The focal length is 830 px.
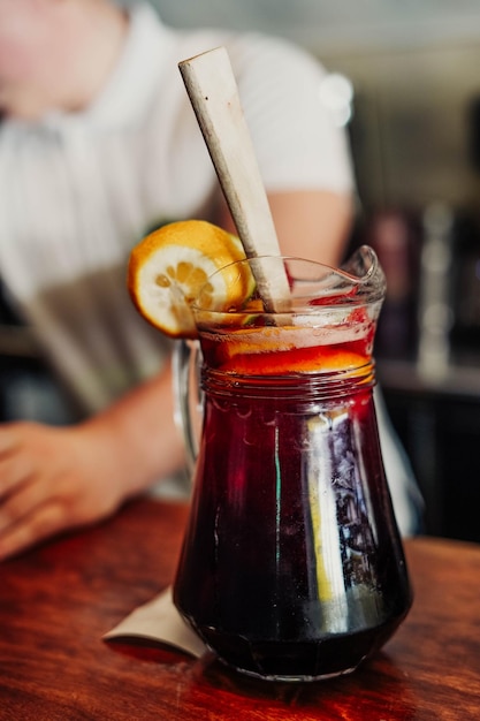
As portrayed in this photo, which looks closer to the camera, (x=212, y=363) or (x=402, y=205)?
(x=212, y=363)

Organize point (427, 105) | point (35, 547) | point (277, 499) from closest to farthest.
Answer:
1. point (277, 499)
2. point (35, 547)
3. point (427, 105)

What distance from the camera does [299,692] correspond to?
0.55 meters

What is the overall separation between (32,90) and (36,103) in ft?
0.08

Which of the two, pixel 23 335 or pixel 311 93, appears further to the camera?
pixel 23 335

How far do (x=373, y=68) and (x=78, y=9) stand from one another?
5.13ft

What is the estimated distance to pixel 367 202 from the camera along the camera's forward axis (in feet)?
8.91

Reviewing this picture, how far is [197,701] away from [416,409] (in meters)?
1.68

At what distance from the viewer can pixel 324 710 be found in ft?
1.73

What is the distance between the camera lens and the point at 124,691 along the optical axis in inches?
22.0

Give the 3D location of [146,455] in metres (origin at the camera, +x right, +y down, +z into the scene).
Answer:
(-0.11, 0.11, 0.97)

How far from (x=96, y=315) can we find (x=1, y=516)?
0.63m

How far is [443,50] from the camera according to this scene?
249cm

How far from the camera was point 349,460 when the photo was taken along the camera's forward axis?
1.78ft

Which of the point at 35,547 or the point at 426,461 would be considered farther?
the point at 426,461

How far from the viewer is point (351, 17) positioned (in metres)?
2.46

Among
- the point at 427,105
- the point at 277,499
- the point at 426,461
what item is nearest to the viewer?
the point at 277,499

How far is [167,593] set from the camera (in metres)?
0.70

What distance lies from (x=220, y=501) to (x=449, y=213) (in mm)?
2180

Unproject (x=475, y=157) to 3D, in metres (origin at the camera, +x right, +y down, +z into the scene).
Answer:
(0.72, -0.62, 2.54)

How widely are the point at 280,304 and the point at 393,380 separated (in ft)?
5.42

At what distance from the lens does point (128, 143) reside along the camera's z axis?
1.32 m

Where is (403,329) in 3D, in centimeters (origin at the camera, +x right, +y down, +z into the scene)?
(45, -8, 228)
